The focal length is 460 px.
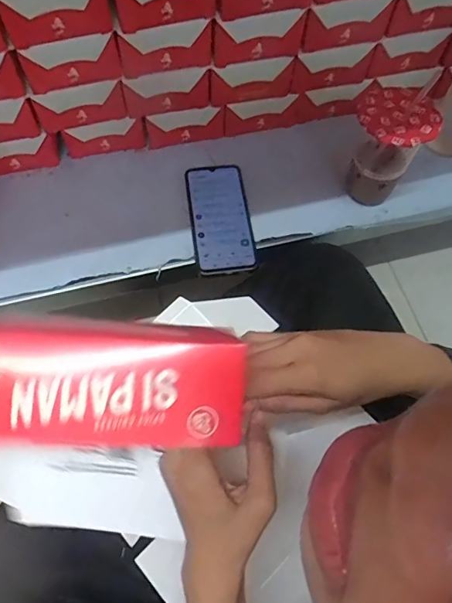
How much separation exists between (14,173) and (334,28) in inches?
18.47

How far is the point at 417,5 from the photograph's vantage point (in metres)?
0.675

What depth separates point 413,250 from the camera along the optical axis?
33.18 inches

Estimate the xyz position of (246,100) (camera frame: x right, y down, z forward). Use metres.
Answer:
(0.028, -0.283, 0.642)

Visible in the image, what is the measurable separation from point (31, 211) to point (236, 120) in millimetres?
331

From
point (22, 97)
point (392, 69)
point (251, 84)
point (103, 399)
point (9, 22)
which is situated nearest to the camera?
point (103, 399)

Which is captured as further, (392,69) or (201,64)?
(392,69)

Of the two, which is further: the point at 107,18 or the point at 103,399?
the point at 107,18

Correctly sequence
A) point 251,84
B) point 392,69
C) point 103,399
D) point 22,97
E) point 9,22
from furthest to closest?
point 392,69 > point 251,84 > point 22,97 > point 9,22 > point 103,399

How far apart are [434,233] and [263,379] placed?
588 mm

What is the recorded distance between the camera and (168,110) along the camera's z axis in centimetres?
61.7

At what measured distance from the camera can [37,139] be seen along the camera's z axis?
1.977 feet

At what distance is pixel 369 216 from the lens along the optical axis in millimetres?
641

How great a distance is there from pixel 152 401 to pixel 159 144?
499 mm

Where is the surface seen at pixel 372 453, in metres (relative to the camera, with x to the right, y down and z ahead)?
(0.031, 0.032, 0.099)

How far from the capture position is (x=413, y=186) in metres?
0.677

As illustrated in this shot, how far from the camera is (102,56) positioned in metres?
0.523

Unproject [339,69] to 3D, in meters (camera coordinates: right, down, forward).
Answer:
(0.159, -0.325, 0.645)

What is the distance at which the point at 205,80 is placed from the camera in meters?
0.596

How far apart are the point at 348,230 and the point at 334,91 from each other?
21.7 cm

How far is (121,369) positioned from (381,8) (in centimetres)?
61.2

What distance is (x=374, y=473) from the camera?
3.80 inches

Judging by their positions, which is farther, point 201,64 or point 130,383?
point 201,64
